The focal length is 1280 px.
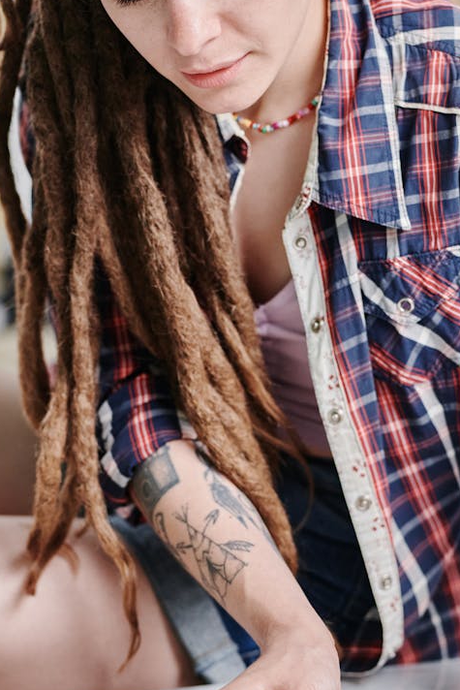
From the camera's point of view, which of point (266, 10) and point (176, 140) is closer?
point (266, 10)

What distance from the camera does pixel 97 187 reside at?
1.28 meters

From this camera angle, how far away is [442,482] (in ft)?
4.29

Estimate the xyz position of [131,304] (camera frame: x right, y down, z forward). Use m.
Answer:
(-0.10, -0.04, 1.29)

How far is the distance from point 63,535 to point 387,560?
32cm

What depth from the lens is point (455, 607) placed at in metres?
1.37

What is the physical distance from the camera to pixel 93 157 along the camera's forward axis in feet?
4.19

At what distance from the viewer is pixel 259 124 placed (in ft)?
4.34

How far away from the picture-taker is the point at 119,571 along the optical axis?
128 centimetres

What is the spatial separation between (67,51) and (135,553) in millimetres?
521

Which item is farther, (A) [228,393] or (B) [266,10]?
(A) [228,393]

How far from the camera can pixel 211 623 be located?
1.31 metres

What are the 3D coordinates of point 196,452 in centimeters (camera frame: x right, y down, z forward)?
(-3, 11, 128)

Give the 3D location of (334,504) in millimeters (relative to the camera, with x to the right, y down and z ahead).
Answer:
(112, 171, 1368)

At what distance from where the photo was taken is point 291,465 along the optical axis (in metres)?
1.39

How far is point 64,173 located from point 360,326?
1.10 ft

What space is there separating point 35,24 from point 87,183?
183 mm

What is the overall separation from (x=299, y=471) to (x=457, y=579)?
206mm

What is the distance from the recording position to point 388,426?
1.27 meters

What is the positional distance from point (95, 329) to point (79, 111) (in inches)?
8.6
